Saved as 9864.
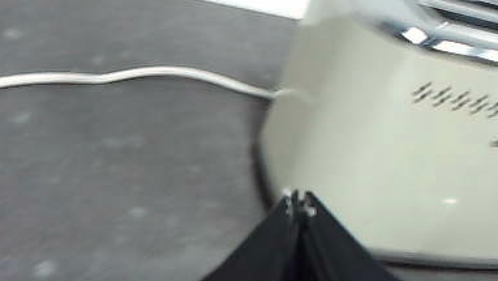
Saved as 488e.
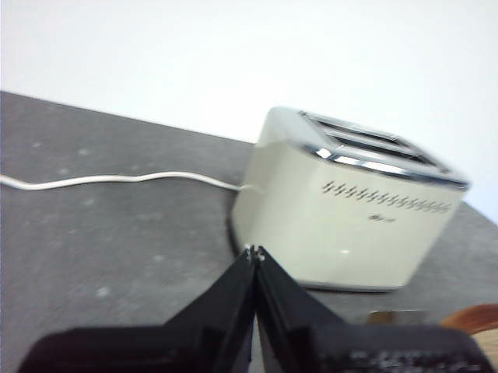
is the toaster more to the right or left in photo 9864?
Right.
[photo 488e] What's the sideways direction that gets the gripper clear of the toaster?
Left.
